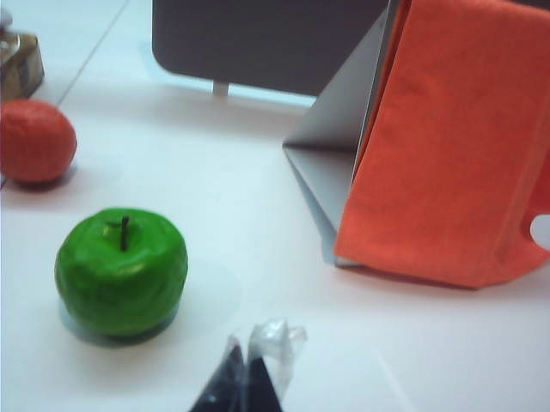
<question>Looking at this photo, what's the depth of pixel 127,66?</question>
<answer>59.0 cm, roughly.</answer>
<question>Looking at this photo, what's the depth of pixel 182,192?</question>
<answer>39.3 cm, roughly.</answer>
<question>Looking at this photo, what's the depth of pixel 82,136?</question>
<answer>42.9 cm, roughly.</answer>
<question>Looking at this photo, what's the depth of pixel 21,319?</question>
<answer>25.7 cm, roughly.</answer>
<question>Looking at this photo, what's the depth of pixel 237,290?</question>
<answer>31.3 cm, roughly.</answer>
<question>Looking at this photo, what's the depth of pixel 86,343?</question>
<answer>25.4 cm, roughly.</answer>
